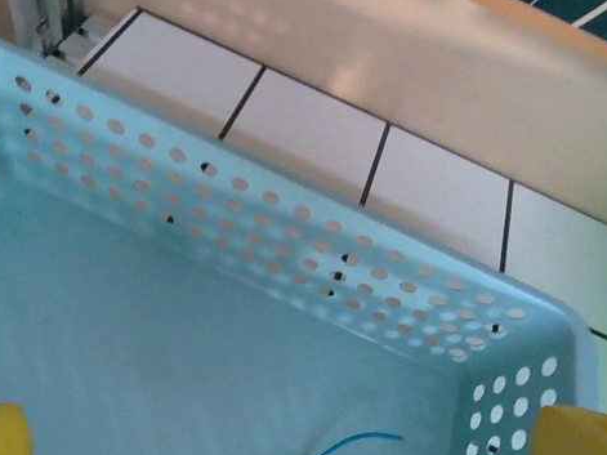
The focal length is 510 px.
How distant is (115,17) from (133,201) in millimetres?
198

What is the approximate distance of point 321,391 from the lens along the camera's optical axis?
0.813ft

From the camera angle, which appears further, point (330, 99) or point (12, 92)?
point (330, 99)

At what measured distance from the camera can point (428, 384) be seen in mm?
265

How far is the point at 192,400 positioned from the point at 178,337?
3.1 centimetres

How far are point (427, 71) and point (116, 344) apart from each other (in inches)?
10.06

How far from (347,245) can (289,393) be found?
0.078m

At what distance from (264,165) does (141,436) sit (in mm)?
128

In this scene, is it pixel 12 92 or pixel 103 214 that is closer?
pixel 12 92

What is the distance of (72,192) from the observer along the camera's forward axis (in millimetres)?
256

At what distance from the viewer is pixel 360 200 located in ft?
1.083

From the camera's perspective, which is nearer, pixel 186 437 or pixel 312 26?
pixel 186 437

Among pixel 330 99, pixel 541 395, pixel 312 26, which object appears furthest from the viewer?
pixel 330 99

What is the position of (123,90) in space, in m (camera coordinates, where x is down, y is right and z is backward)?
(-0.087, -0.116, -0.322)

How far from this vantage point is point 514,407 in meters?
0.225

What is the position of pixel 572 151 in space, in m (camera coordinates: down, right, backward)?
(-0.051, 0.181, -0.354)

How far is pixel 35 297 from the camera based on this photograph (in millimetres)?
232

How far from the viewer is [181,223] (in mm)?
251

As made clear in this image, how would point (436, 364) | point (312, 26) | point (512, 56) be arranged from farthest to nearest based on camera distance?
point (312, 26), point (512, 56), point (436, 364)

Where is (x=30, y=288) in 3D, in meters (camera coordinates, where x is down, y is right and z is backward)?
(0.029, -0.130, -0.233)

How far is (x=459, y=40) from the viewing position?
321mm

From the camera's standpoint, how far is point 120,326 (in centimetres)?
23.6

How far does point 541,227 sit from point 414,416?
0.183 meters
